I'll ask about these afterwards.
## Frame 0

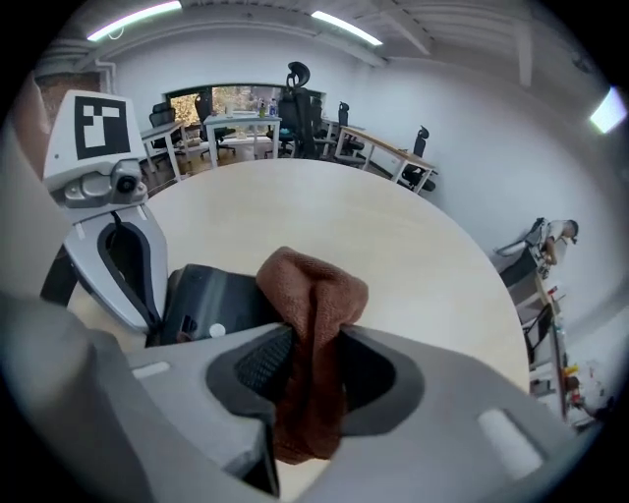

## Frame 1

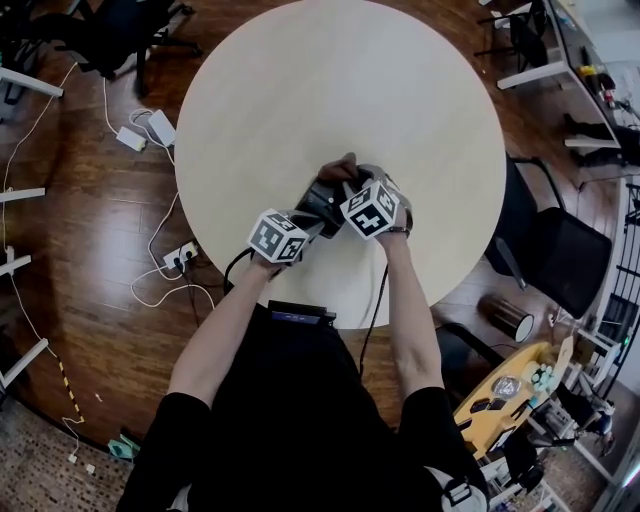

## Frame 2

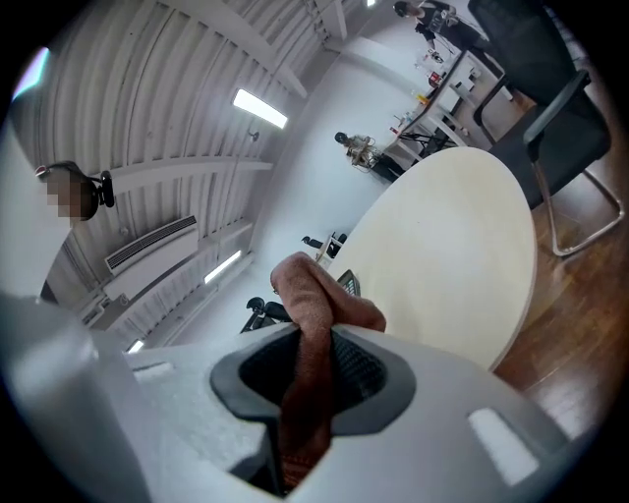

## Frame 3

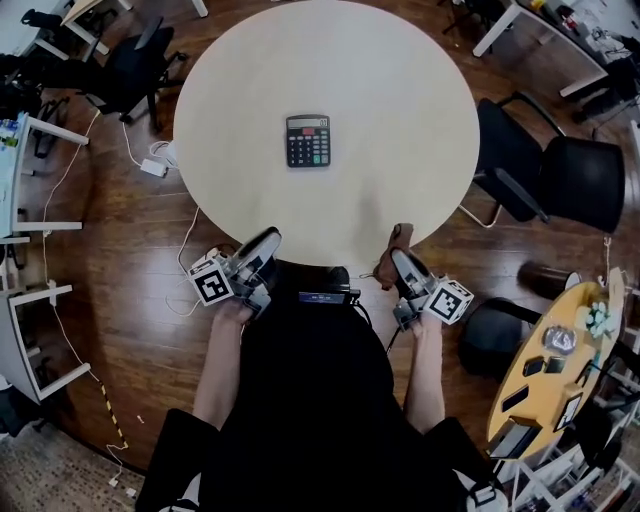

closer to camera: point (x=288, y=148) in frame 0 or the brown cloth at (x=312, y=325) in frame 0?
the brown cloth at (x=312, y=325) in frame 0

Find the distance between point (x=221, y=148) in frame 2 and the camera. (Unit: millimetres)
roughly 1892 millimetres

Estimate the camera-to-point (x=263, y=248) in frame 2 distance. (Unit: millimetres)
roughly 4483 millimetres

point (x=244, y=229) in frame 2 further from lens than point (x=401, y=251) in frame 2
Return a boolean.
true

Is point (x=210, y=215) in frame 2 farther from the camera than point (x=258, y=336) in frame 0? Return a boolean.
true

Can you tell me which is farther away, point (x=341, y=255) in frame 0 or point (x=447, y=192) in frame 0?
point (x=447, y=192) in frame 0

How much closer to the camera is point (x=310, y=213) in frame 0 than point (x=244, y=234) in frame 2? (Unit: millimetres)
4009 millimetres

